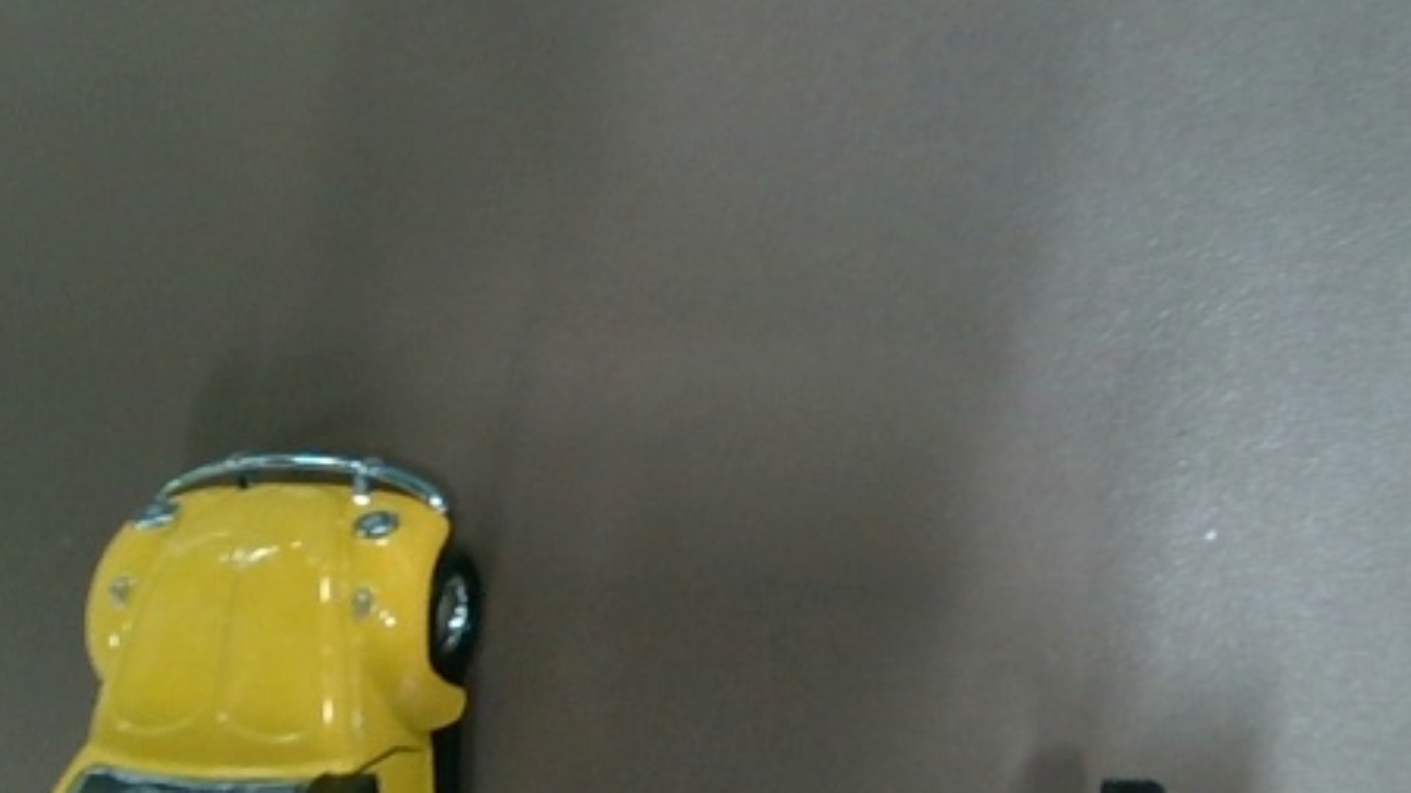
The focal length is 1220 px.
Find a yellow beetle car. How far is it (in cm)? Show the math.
Pixel: (286, 600)
Edges: (80, 752), (459, 777)
Span in the image = √((459 - 80)² + (777 - 752)²) = 380 px
Physical span ≈ 4.6 cm
Depth = focal length · physical span / span in the image = 1220 · 4.6 / 380 = 14.8 cm
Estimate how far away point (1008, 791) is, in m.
0.160
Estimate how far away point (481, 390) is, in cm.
17.2
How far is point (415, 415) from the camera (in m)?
0.173
